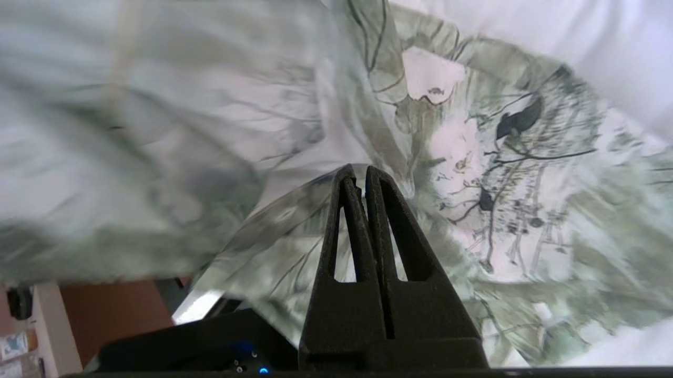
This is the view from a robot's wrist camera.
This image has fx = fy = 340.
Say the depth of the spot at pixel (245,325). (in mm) 455
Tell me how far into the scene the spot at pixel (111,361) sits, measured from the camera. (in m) 0.299
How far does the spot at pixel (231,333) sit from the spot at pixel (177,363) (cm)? 8.8
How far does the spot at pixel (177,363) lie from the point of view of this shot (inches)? 13.7
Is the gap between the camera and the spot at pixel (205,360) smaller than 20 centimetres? No
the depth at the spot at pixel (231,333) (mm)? 429
